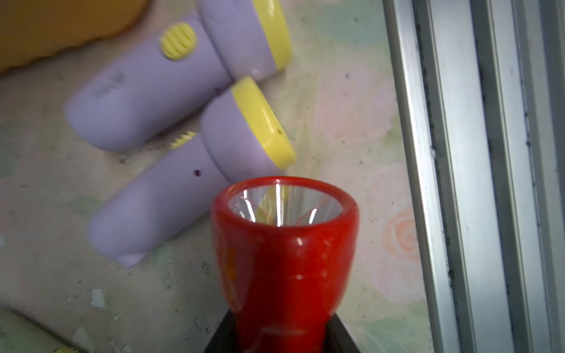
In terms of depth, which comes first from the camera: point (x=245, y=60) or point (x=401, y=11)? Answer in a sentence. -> It looks like point (x=245, y=60) is nearer.
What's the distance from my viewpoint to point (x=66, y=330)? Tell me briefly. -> About 15.0 cm from the camera.
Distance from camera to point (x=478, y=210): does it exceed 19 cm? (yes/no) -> No
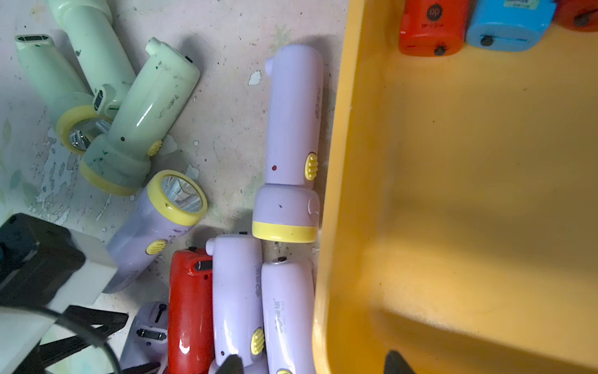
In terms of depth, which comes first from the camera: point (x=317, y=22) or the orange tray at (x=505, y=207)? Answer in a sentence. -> It looks like the orange tray at (x=505, y=207) is nearer.
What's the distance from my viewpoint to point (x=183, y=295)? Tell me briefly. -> About 20.6 cm from the camera.
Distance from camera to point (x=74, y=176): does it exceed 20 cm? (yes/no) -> Yes
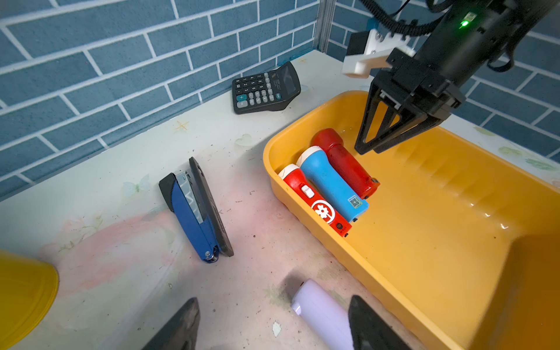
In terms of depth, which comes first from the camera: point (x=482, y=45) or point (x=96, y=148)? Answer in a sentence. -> It looks like point (x=482, y=45) is nearer.
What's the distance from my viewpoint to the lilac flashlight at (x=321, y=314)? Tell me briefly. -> About 19.5 cm from the camera.
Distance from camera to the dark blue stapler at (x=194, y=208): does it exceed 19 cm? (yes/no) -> Yes
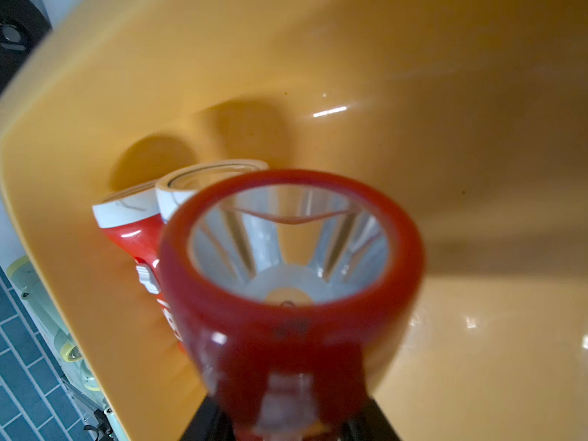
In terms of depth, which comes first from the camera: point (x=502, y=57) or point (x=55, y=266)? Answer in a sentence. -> It looks like point (x=502, y=57) is nearer.
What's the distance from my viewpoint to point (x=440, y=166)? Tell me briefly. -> About 8.8 cm from the camera.
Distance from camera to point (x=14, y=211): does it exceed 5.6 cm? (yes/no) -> Yes
